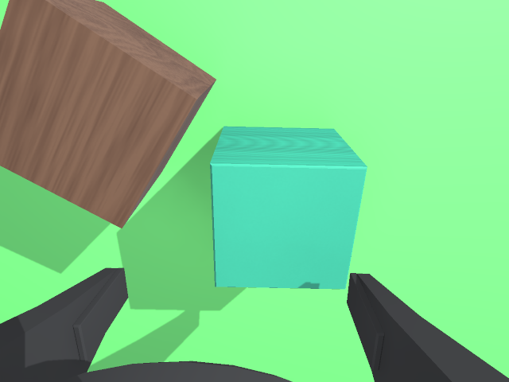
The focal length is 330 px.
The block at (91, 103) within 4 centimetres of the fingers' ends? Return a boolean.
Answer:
False
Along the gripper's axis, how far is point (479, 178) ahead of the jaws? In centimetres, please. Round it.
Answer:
7 centimetres.
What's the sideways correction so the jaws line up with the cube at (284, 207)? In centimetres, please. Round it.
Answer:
Right: 2 centimetres.
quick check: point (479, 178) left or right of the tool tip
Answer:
Right.
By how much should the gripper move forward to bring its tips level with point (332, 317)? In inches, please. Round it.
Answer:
3 inches.
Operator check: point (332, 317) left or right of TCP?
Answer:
Right.
